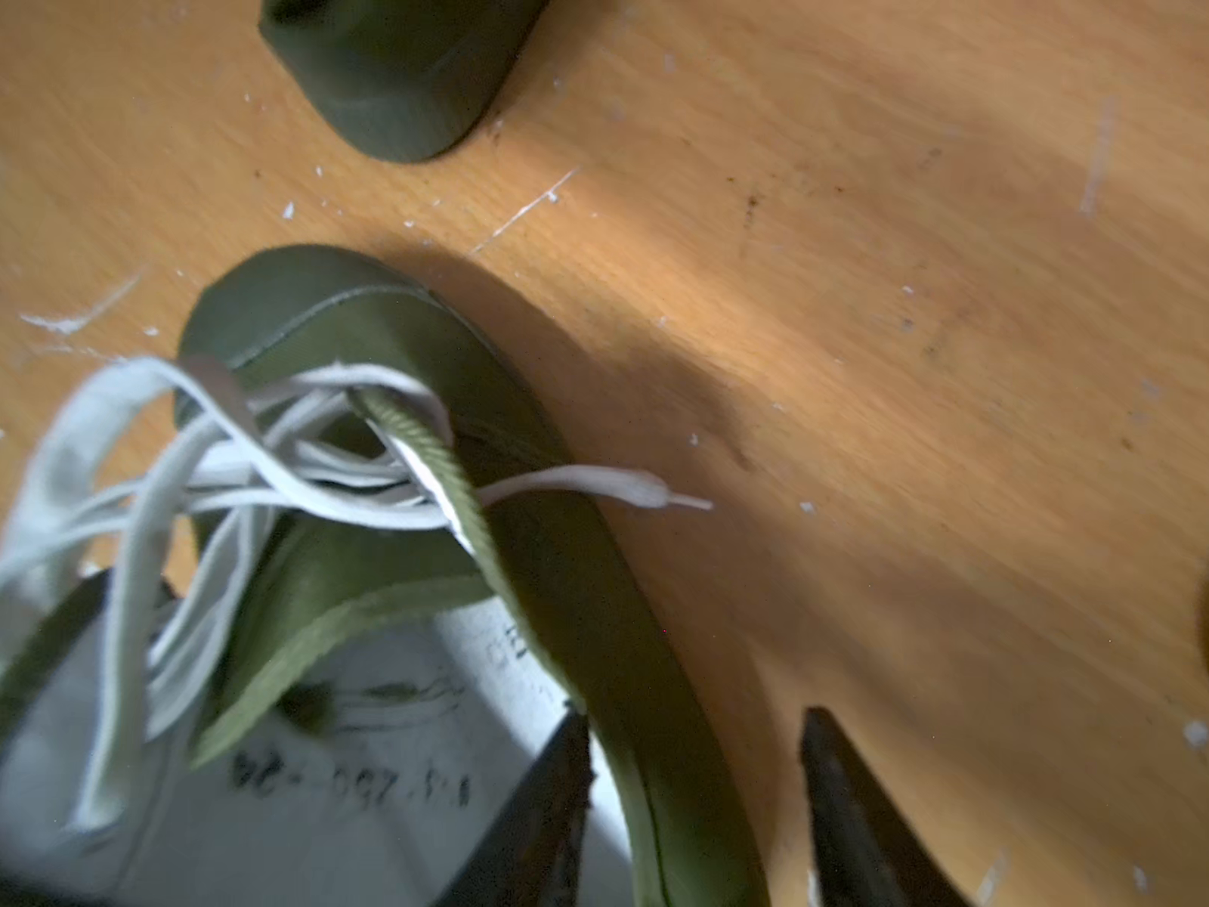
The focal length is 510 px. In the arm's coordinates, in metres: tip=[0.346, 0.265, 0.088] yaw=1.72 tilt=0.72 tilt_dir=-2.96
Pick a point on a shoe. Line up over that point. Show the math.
Shoe: at (399, 67)
Spot straight below the gripper: (687, 676)
Offset right in the image ≈ -0.104 m
Offset up in the image ≈ 0.196 m
Image right, in the arm's axes = (cos(yaw), sin(yaw)) = (cos(1.72), sin(1.72)) = (-0.149, 0.989)
Image up, in the arm's axes = (-sin(yaw), cos(yaw)) = (-0.989, -0.149)
Move = offset right × image right + offset up × image up = -0.104 × (-0.149, 0.989) + 0.196 × (-0.989, -0.149) = (-0.178, -0.132) m
New position = tip + move = (0.346, 0.265) + (-0.178, -0.132) = (0.168, 0.133) m
Length of the move = √((-0.178)² + (-0.132)²) = 0.222 m
Lined up to begin with (within 0.02 m)? 0.222 ≥ 0.02, so no
